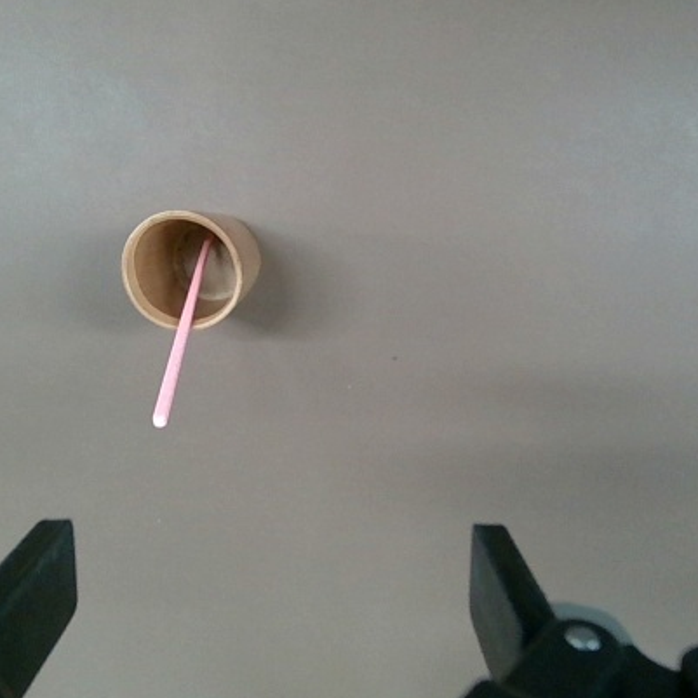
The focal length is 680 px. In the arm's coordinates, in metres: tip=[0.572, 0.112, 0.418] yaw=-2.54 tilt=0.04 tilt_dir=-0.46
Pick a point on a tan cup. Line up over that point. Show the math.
Tan cup: at (164, 248)
Where the gripper would land: (317, 324)
Gap right in the picture ≈ -0.117 m
Gap up in the picture ≈ 0.068 m
Picture right, in the arm's axes = (cos(yaw), sin(yaw)) = (cos(-2.54), sin(-2.54)) = (-0.824, -0.566)
Picture up, in the arm's axes = (-sin(yaw), cos(yaw)) = (0.566, -0.824)
Move = gap right * picture right + gap up * picture up = -0.117 * (-0.824, -0.566) + 0.068 * (0.566, -0.824) = (0.135, 0.010) m
New position = tip + move = (0.572, 0.112) + (0.135, 0.010) = (0.707, 0.122) m
Length of the move = sqrt(0.135^2 + 0.010^2) = 0.135 m
Lined up to begin with (within 0.02 m)? 0.135 >= 0.02, so no
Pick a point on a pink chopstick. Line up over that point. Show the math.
Pink chopstick: at (167, 392)
Where the gripper would land: (317, 324)
Gap right in the picture ≈ -0.085 m
Gap up in the picture ≈ -0.016 m
Picture right, in the arm's axes = (cos(yaw), sin(yaw)) = (cos(-2.54), sin(-2.54)) = (-0.824, -0.566)
Picture up, in the arm's axes = (-sin(yaw), cos(yaw)) = (0.566, -0.824)
Move = gap right * picture right + gap up * picture up = -0.085 * (-0.824, -0.566) + (-0.016) * (0.566, -0.824) = (0.061, 0.061) m
New position = tip + move = (0.572, 0.112) + (0.061, 0.061) = (0.633, 0.173) m
Length of the move = sqrt(0.061^2 + 0.061^2) = 0.086 m
Lined up to begin with (within 0.02 m)? 0.086 >= 0.02, so no
